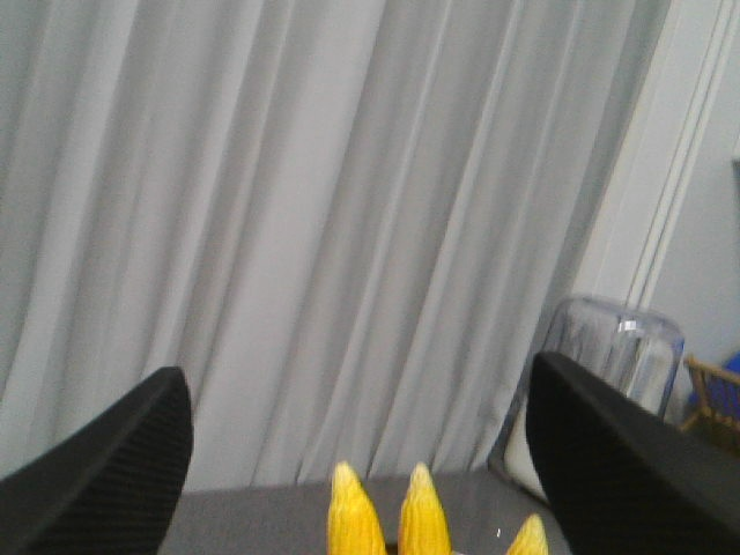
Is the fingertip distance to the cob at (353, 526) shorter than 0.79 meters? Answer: yes
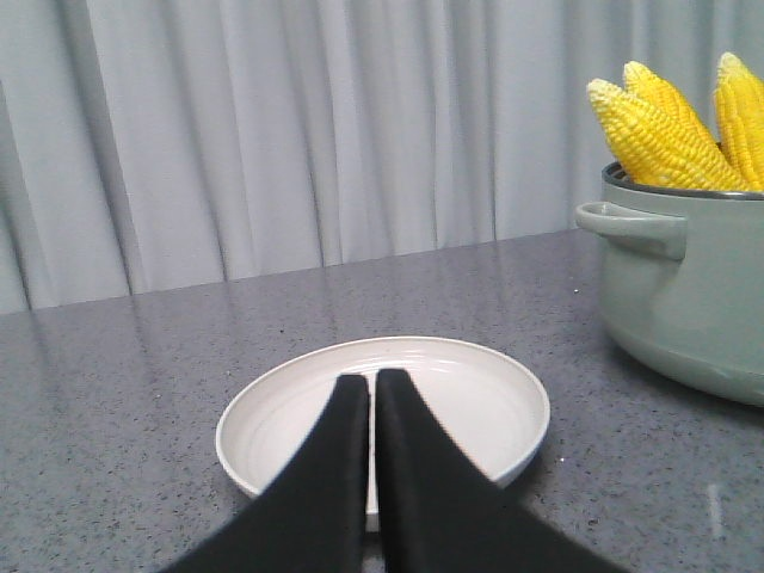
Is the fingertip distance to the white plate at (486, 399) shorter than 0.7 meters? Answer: yes
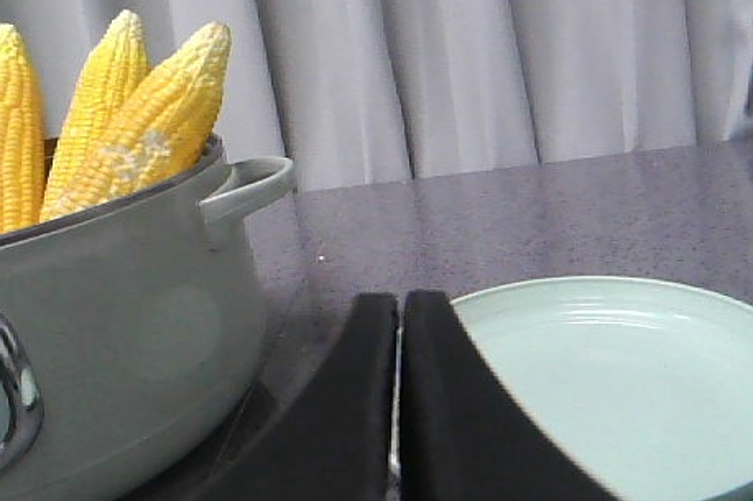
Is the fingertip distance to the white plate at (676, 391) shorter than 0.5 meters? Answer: yes
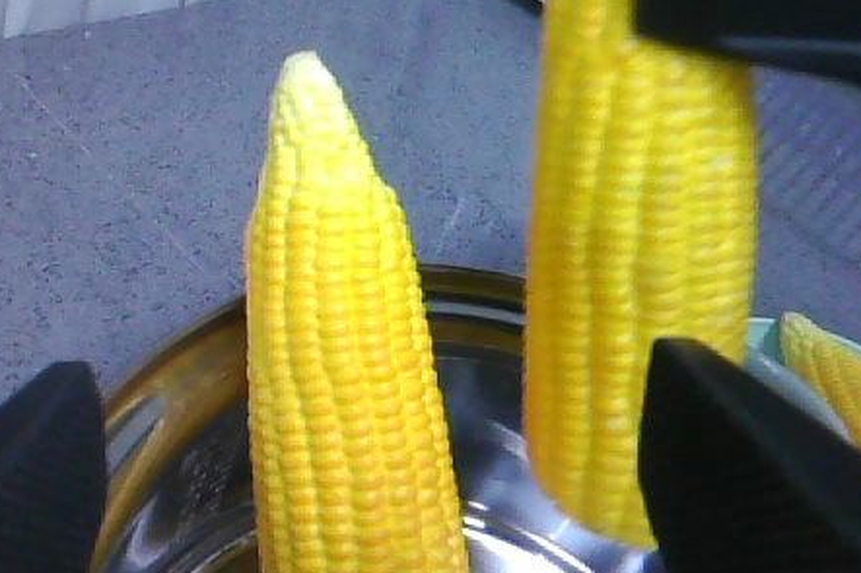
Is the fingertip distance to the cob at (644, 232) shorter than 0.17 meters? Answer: yes
